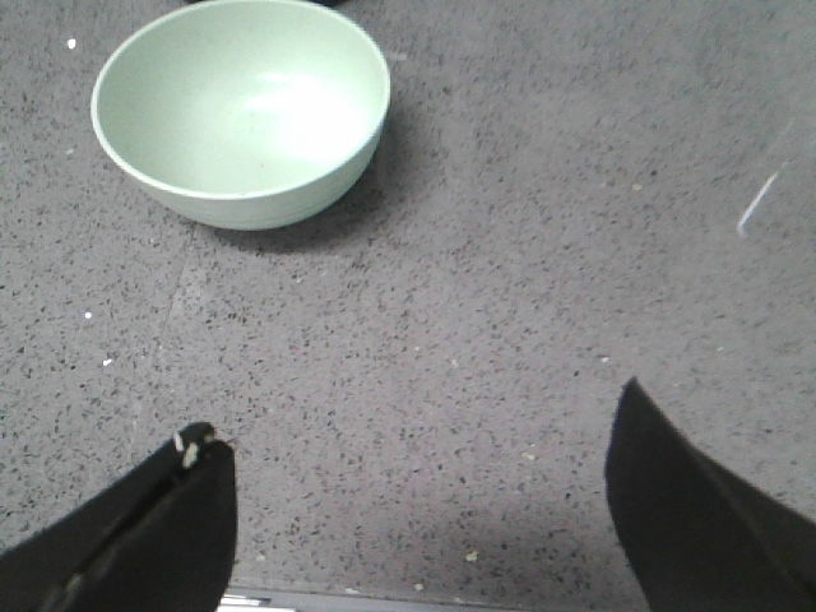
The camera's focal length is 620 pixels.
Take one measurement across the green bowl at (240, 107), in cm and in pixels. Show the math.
Actual span: about 12.7 cm
Opposite edges: (91, 115), (386, 115)
Apparent span = 386 - 91 = 295 px
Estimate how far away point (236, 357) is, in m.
0.271
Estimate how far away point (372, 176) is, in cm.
32.6
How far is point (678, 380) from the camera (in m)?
0.265
